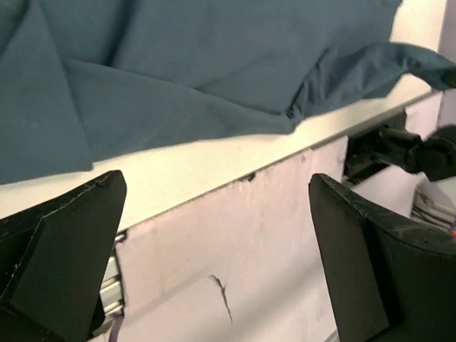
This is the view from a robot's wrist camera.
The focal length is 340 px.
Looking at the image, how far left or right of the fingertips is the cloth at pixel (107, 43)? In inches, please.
3.4 inches left
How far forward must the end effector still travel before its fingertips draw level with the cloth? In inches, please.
5.4 inches
